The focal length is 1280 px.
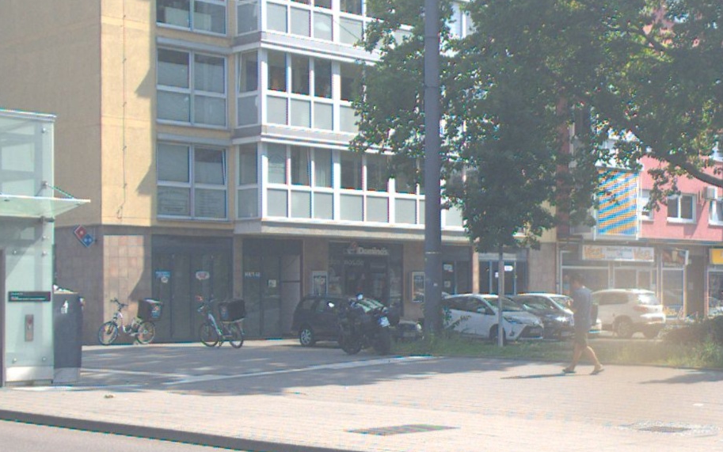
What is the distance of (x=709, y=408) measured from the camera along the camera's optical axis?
16.0m

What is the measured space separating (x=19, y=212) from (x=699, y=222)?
4201cm

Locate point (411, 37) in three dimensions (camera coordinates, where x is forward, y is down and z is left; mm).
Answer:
(35017, -4874, -1375)

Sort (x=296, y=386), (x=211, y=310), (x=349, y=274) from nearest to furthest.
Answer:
(x=296, y=386) < (x=211, y=310) < (x=349, y=274)

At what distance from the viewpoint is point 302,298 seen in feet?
138

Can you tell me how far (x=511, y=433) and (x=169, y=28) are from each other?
90.9ft

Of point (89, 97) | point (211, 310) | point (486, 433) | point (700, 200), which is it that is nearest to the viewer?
point (486, 433)

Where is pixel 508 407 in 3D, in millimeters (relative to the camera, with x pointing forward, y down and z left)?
(16763, 2286, -1930)

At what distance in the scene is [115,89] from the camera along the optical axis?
37.6 meters

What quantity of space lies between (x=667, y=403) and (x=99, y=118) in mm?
24251

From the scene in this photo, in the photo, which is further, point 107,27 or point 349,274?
point 349,274

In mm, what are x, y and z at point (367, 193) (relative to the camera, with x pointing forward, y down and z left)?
(42138, -999, -232)

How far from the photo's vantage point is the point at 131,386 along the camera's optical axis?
2017 cm

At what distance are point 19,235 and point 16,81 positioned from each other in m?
20.6

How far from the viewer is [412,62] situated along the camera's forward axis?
32978 mm

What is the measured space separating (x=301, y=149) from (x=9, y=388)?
877 inches

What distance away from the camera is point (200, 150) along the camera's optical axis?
41.5 metres

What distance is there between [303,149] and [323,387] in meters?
21.5

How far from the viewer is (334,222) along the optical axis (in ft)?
135

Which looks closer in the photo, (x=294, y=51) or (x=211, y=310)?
(x=211, y=310)

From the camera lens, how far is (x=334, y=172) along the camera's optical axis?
41.2m

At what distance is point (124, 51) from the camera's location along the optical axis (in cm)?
3782

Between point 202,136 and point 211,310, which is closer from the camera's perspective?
point 211,310
